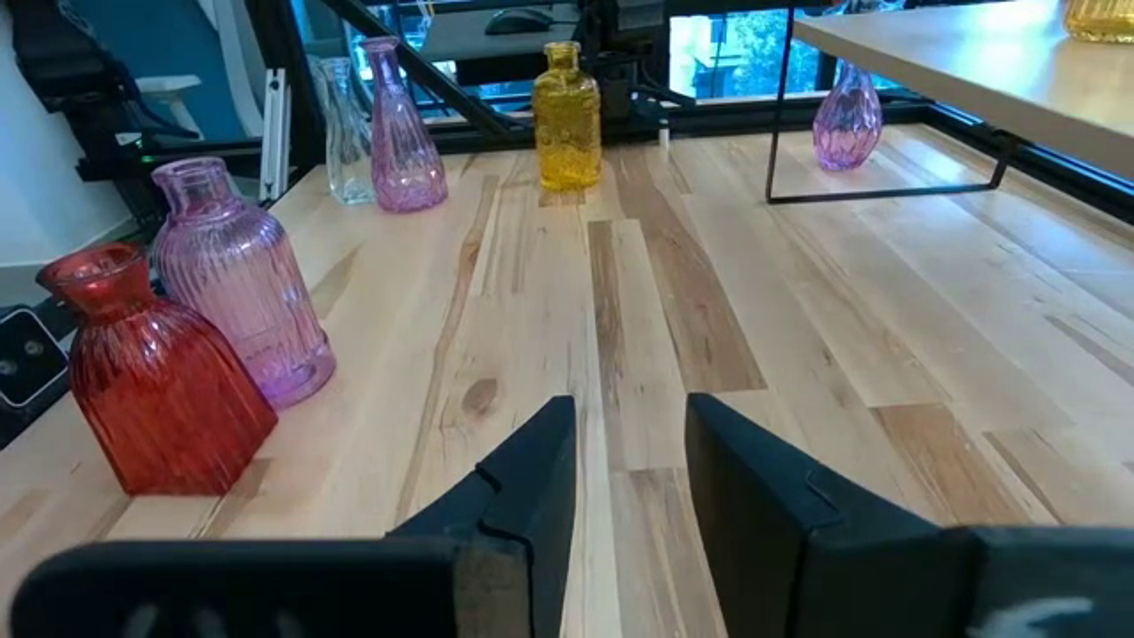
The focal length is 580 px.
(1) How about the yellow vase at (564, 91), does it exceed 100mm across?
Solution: no
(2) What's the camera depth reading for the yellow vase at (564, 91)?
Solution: Roughly 519mm.
